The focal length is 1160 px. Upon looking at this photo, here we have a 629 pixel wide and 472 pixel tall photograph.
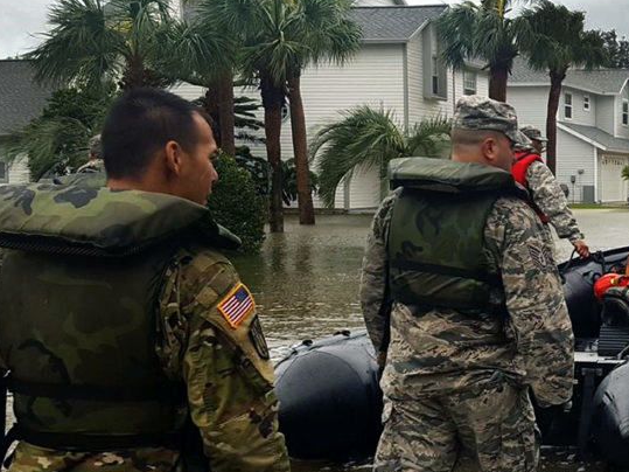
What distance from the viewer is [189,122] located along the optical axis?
2848 mm

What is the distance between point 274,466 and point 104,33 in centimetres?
2106

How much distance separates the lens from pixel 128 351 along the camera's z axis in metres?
2.65

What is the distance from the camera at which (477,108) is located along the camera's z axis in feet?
15.0

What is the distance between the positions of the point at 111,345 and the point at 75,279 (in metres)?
0.17

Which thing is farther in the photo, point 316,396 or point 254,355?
point 316,396

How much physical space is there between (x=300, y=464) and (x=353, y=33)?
1865 centimetres

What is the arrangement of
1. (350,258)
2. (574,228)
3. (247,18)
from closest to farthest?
(574,228) → (350,258) → (247,18)

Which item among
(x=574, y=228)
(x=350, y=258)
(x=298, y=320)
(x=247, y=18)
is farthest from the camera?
(x=247, y=18)

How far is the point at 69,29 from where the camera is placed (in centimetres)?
2274

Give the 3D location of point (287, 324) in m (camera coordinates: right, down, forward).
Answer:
(-0.28, 0.92, 12.08)

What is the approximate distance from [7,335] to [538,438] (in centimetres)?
244

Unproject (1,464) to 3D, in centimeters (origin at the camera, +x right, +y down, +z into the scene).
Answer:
(-82, 60, 305)

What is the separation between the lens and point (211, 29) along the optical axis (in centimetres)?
2196

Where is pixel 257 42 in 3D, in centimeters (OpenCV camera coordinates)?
(-117, -395, 2400)

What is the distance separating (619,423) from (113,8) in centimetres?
1839

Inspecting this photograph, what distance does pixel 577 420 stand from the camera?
6838 millimetres

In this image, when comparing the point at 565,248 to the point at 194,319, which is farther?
the point at 565,248

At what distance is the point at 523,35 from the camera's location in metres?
34.0

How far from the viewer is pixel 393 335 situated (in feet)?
15.1

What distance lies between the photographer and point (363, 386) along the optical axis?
21.8 feet

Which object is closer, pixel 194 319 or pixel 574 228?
pixel 194 319

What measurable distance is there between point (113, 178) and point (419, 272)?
1852 millimetres
